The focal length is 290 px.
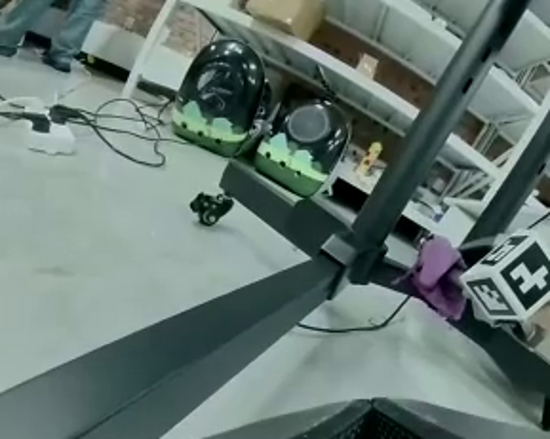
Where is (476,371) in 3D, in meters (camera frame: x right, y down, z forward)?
(0.386, 0.300, 0.424)

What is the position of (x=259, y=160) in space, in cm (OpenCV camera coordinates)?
(-6.4, -23.5, 118.9)

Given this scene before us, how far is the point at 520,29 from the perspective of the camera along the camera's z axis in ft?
3.59

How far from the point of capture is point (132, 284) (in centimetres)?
32.0

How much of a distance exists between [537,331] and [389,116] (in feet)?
5.33

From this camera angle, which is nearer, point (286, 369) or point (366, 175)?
point (286, 369)

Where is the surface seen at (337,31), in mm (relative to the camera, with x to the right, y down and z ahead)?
(347, -1272, 1785)

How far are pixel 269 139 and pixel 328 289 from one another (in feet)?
3.24

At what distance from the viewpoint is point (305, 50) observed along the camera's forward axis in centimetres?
129.0

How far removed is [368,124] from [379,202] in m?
1.70

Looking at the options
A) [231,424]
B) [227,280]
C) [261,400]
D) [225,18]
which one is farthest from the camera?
[225,18]

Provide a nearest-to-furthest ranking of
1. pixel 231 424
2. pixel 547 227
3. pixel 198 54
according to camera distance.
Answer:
pixel 231 424 < pixel 547 227 < pixel 198 54

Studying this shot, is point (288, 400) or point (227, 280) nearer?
point (288, 400)

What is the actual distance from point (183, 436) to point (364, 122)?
197.5 cm

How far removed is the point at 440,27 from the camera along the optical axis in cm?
112.7

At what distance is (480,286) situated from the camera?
242 mm

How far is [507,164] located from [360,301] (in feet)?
4.30

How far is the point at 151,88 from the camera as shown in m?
1.78

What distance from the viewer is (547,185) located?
5.223 ft

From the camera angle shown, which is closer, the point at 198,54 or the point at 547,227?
the point at 547,227

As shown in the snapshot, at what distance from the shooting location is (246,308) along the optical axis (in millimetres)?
161

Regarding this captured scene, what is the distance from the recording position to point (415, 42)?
1382mm
